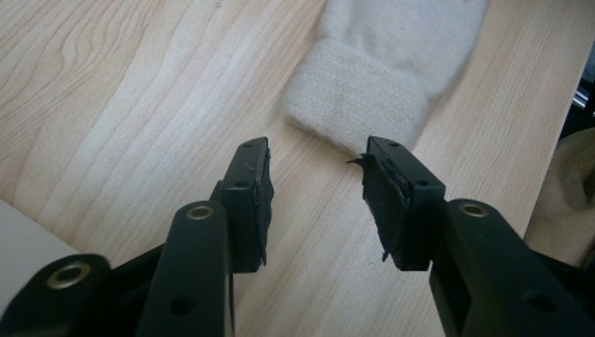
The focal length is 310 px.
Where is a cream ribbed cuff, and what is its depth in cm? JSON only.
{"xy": [361, 106], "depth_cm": 15.9}
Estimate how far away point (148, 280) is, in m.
0.068
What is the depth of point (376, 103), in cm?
16.1
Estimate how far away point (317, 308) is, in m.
0.153
